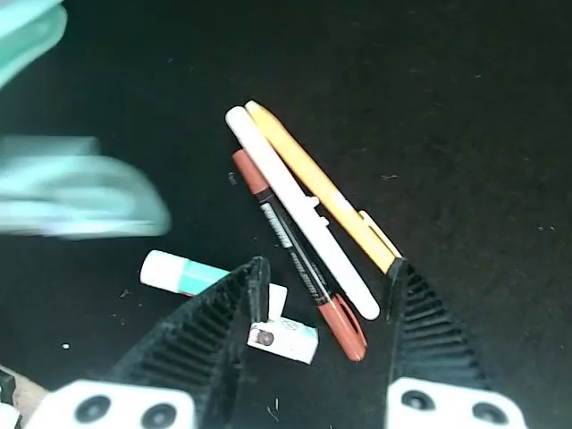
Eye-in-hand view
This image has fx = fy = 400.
<question>What's the z-distance of the point at column 159, row 273 from the camera?</question>
<answer>From the lens, the point at column 159, row 273 is about 232 mm away.</answer>
<question>i need the depth for the point at column 517, row 384</question>
<answer>The point at column 517, row 384 sits 257 mm from the camera.</answer>
<question>Could you estimate how far the point at column 393, row 144 is from the camera?</question>
<answer>The camera sees the point at column 393, row 144 at a depth of 238 mm.</answer>
<question>Would the point at column 244, row 51 be more than 110 mm from the camera in this shot?</question>
<answer>yep</answer>
<question>Estimate the distance that separates the point at column 517, row 384 and the point at column 41, row 167.</question>
<answer>Measured point to point, the point at column 517, row 384 and the point at column 41, row 167 are 323 mm apart.</answer>
<question>Find the real distance, not the image one, between the point at column 244, row 51 and the point at column 534, row 123.</question>
<answer>Between the point at column 244, row 51 and the point at column 534, row 123, the distance is 174 mm.</answer>
<question>Distance between the point at column 393, row 144 and the point at column 159, row 273 please</question>
<answer>As the crow flies, the point at column 393, row 144 to the point at column 159, row 273 is 156 mm.</answer>
